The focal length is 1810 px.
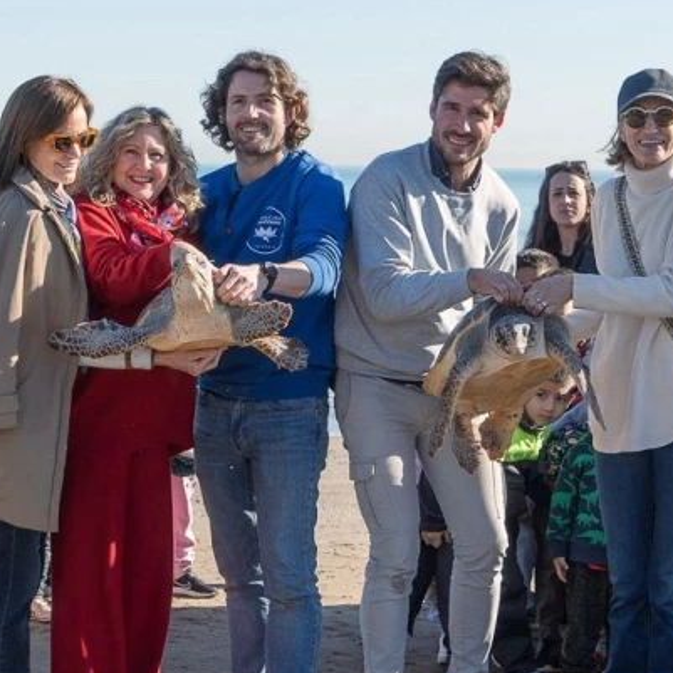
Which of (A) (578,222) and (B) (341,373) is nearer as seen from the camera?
(B) (341,373)

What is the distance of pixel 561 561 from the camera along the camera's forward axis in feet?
22.9

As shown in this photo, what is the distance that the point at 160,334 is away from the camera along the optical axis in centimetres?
530

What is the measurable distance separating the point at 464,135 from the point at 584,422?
1.76 m

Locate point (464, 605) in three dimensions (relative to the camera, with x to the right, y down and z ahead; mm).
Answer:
(427, 897, 6015)

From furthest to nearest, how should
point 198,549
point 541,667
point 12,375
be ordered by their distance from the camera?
point 198,549, point 541,667, point 12,375

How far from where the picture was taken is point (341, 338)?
586cm

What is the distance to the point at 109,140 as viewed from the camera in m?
5.62

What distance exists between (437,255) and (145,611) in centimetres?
147

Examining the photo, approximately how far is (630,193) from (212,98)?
137 cm

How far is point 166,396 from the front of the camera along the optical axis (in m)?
5.65

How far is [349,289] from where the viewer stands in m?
5.88

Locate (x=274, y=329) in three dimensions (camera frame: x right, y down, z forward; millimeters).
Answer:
(-183, -20, 5352)

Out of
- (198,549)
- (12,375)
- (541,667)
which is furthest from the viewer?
(198,549)

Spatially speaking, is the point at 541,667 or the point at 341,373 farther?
the point at 541,667

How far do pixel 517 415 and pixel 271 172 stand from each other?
3.67 ft

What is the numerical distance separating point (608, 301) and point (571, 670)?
1.93 metres

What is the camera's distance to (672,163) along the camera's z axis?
5762 millimetres

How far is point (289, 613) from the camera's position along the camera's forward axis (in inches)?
226

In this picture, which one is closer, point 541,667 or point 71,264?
point 71,264

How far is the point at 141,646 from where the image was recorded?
5747 millimetres

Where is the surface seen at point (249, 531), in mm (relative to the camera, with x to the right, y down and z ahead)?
(-286, 637, 5903)

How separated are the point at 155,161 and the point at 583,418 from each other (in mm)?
2365
